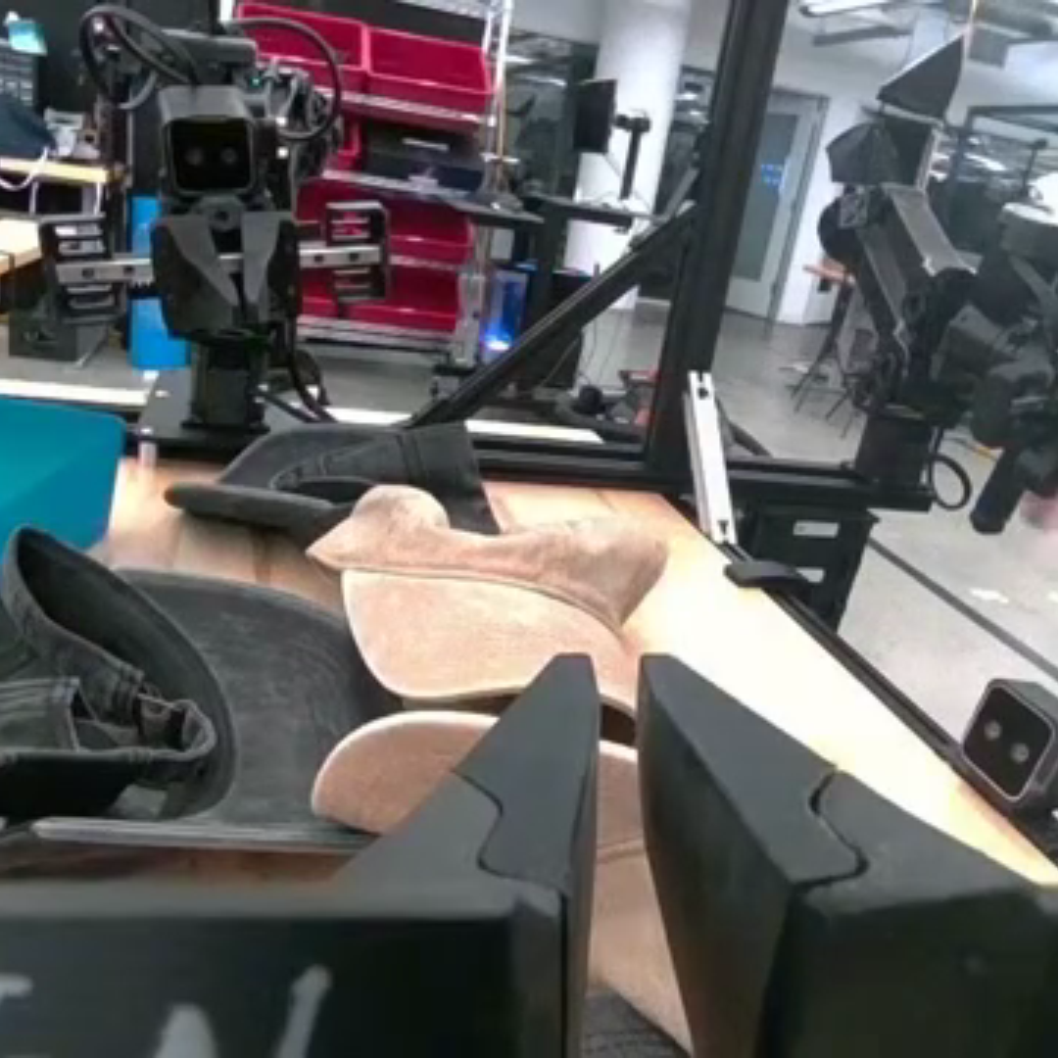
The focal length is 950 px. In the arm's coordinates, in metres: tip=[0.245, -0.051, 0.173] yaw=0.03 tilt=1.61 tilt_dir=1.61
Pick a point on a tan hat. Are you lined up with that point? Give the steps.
Tan hat: at (398, 753)
Where the gripper would land if lowered straight down: below the image
Offset right in the image ≈ -0.035 m
Offset up in the image ≈ 0.167 m
Image right, in the arm's axes = (cos(yaw), sin(yaw)) = (cos(0.03), sin(0.03)) = (1.000, 0.030)
Image up, in the arm's axes = (-sin(yaw), cos(yaw)) = (-0.030, 1.000)
Move = offset right * image right + offset up * image up = -0.035 * (1.000, 0.030) + 0.167 * (-0.030, 1.000) = (-0.040, 0.166) m
Target = tip + move = (0.245, -0.051) + (-0.040, 0.166) = (0.205, 0.115) m
Distance to move = sqrt((-0.040)^2 + 0.166^2) = 0.171 m
Lined up (within 0.02 m)? 0.171 >= 0.02, so no
